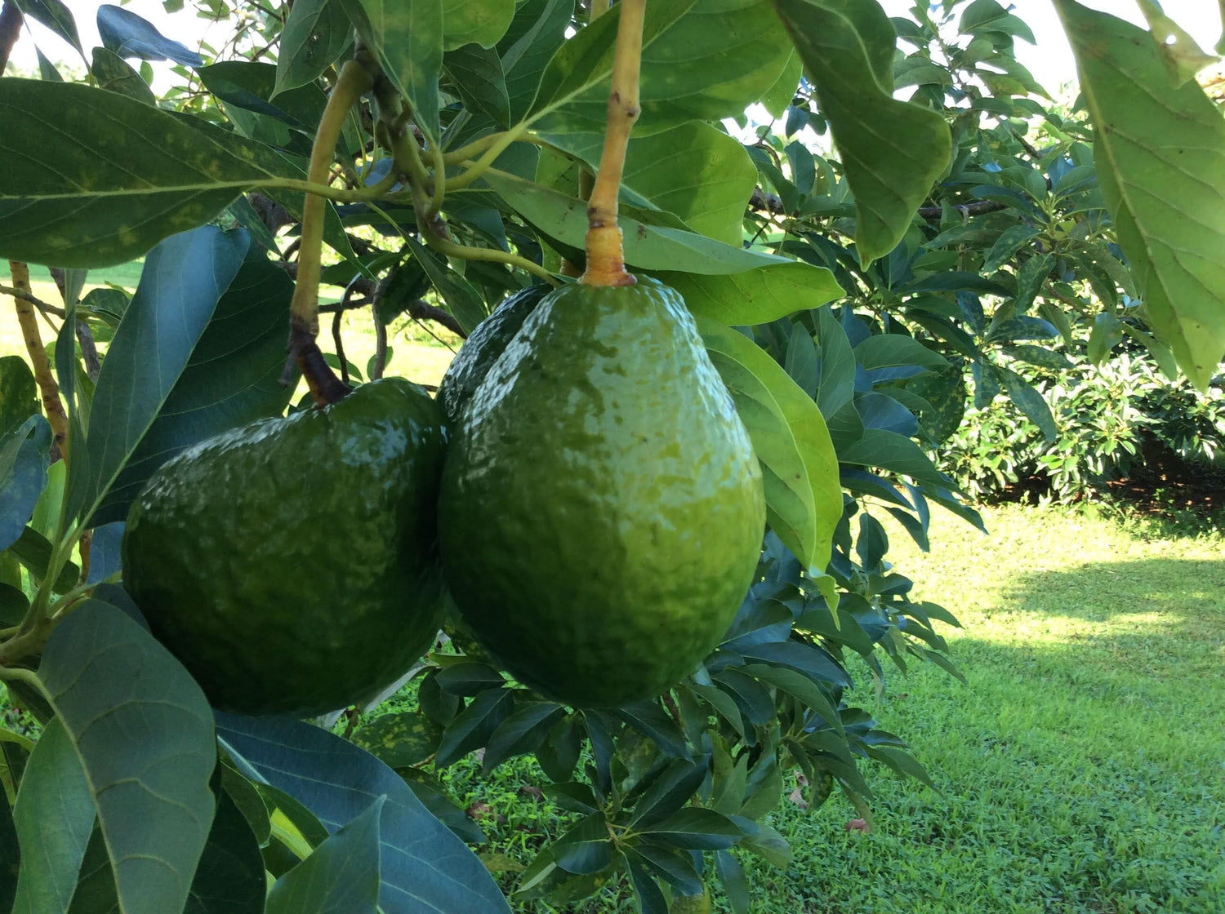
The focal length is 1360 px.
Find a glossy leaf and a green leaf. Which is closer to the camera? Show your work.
Glossy leaf: at (154, 357), depth ≈ 50.3 cm
Green leaf: at (637, 232), depth ≈ 45.4 cm
Comparison: 45.4 < 50.3
Closer to the camera: green leaf
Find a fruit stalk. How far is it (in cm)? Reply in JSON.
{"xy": [314, 237], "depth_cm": 43.9}
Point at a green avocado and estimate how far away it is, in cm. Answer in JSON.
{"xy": [600, 498], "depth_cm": 39.9}
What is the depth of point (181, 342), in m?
0.51
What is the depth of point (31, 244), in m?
0.42
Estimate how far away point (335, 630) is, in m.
0.42
